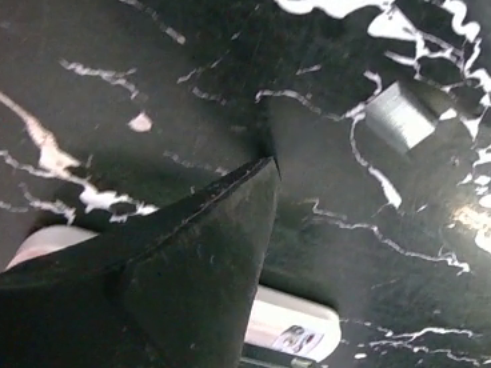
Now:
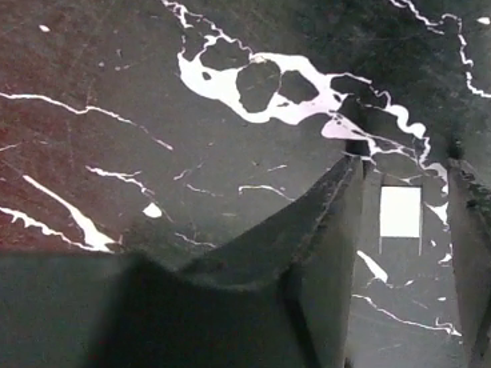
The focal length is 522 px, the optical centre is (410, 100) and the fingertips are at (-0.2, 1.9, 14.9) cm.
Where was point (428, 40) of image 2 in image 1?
out of view
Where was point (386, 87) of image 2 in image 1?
out of view
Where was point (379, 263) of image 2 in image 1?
[395, 186]
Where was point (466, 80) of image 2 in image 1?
out of view
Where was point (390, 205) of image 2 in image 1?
[416, 117]
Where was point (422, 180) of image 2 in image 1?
[461, 90]
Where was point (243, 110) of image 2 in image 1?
out of view
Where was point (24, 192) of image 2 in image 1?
out of view
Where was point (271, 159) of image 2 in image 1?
[303, 59]
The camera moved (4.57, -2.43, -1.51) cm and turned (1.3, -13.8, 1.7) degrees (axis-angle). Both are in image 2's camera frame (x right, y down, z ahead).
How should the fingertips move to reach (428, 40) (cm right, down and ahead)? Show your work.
Same point in image 1: out of view, so can't triangulate
Estimated depth ≈ 13.1 cm
Right of the camera = (x − centre x) × depth ÷ focal length = (428 − 410) × 13.1 ÷ 522 = 0.5 cm
Down from the camera = (y − centre y) × depth ÷ focal length = (40 − 100) × 13.1 ÷ 522 = -1.5 cm
From the fingertips = (right, down, depth) − fingertips = (0.5, -1.5, 13.1) − (-0.2, 1.9, 14.9) = (0.7, -3.4, -1.8) cm
Between the fingers? no
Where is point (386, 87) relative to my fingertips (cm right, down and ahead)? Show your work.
Same point in image 1: out of view, so can't triangulate
Estimated depth ≈ 13.8 cm
Right of the camera = (x − centre x) × depth ÷ focal length = (386 − 410) × 13.8 ÷ 522 = -0.6 cm
Down from the camera = (y − centre y) × depth ÷ focal length = (87 − 100) × 13.8 ÷ 522 = -0.3 cm
From the fingertips = (right, down, depth) − fingertips = (-0.6, -0.3, 13.8) − (-0.2, 1.9, 14.9) = (-0.4, -2.2, -1.1) cm
Between the fingers? no
